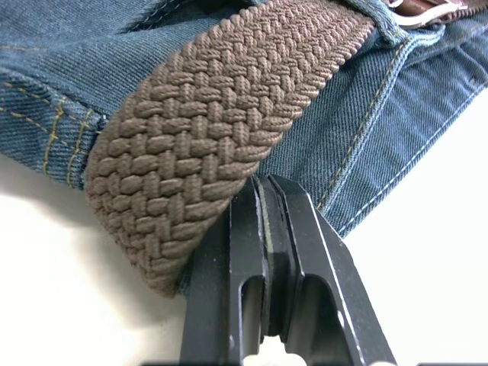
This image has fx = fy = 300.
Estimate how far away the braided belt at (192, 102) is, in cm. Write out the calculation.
Real size ≈ 3.3 cm
Edge pixels: (152, 71), (265, 157)
Size in the image = √((265 - 152)² + (157 - 71)²) = 142 px
Distance = focal length × real size / size in the image = 300 × 3.3 / 142 = 7.0 cm
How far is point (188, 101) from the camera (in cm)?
6.6
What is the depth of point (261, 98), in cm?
6.7
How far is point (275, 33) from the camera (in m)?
0.079
